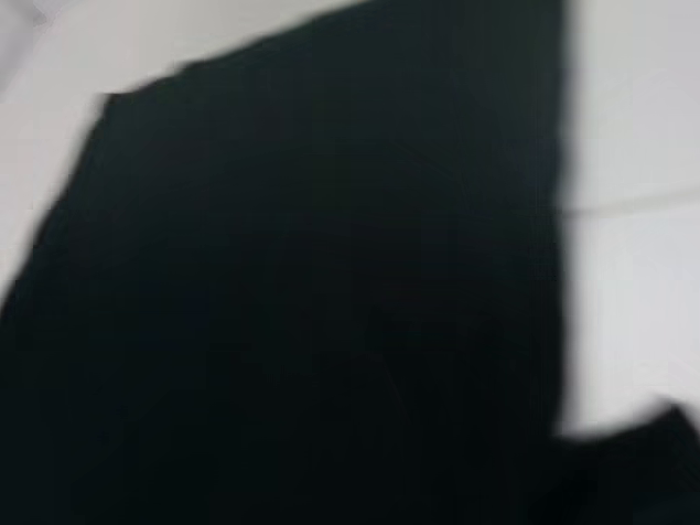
Along the viewing axis, the spot at x=21, y=110 lies beyond the spot at x=668, y=420 by 62.4 centimetres.
Along the viewing axis, the spot at x=142, y=332 lies beyond the spot at x=643, y=402 by 19.1 centimetres.
Along the viewing axis, the spot at x=173, y=472 lies beyond the spot at x=537, y=424 by 8.7 centimetres.
The estimated depth of the spot at x=628, y=322 from the camera is 31.0 centimetres.
